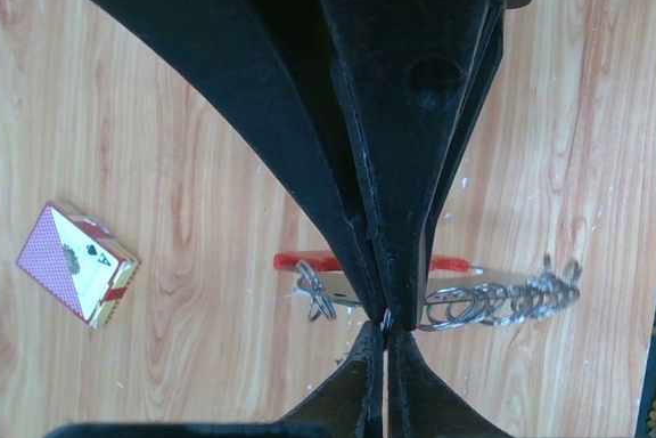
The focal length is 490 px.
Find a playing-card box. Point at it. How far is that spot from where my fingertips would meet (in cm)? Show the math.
Where the fingertips would meet: pixel (387, 331), depth ≈ 14.9 cm
Playing-card box: pixel (72, 258), depth ≈ 40.3 cm
Ahead = object depth - fingertip depth = 40.3 - 14.9 = 25.4 cm
Right of the fingertips ≈ -26.2 cm
Down from the fingertips ≈ -3.0 cm
Total distance = √(ahead² + right² + down²) = √(25.4² + (-26.2)² + (-3.0)²) = 36.6 cm
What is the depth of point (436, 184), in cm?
9.0
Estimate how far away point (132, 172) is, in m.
0.41
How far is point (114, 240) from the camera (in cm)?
41.2
